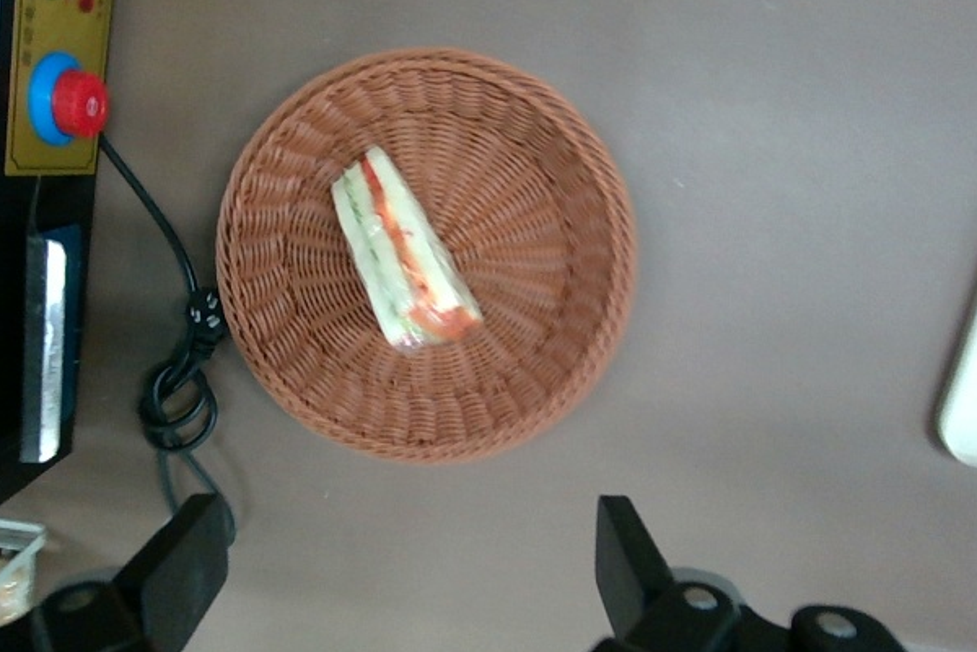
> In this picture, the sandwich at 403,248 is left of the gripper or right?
Left
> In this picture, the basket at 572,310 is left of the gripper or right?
Right
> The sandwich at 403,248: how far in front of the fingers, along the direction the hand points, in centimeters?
Approximately 24.5 centimeters
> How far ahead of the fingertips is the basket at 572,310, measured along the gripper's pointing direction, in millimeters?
Approximately 321 millimeters
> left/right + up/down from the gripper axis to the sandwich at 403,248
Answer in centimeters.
Left by 2.4 centimeters, up by 4.6 centimeters
